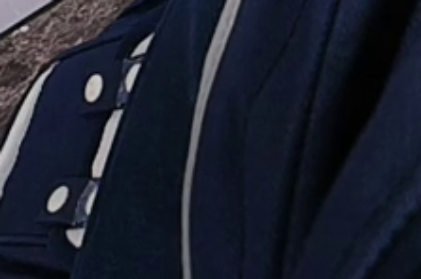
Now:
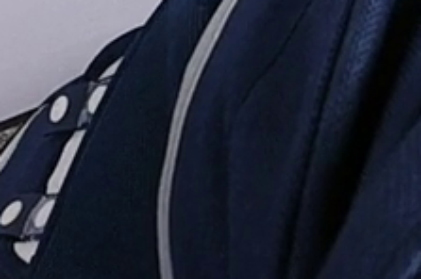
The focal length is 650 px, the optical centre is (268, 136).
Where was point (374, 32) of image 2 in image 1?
moved
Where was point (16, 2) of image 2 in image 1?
out of view
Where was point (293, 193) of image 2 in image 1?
on the gripper
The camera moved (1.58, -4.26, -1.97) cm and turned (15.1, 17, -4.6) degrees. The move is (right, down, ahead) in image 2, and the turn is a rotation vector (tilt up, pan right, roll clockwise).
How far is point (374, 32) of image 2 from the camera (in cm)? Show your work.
Match in image 1: it moved, so can't triangulate
Depth by eye ≈ 9.9 cm
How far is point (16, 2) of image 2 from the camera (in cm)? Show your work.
Match in image 1: out of view, so can't triangulate
Depth by eye ≈ 49.6 cm
